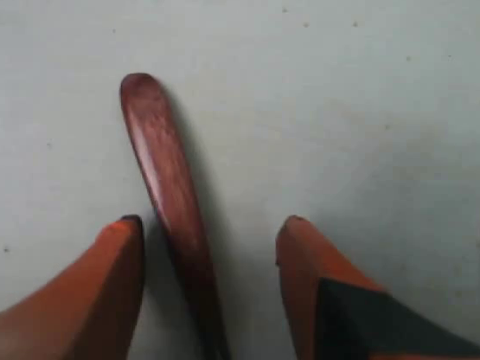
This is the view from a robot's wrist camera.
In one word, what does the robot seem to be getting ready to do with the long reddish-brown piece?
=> Grasping
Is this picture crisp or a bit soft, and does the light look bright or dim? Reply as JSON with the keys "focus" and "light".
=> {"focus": "soft", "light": "dim"}
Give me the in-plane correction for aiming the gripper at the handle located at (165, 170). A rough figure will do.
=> Left by 0.01 m, up by 0.02 m
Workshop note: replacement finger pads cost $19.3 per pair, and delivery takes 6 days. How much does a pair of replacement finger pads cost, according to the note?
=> A pair of replacement finger pads costs $19.3.
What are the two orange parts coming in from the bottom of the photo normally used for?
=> Gripping and holding objects
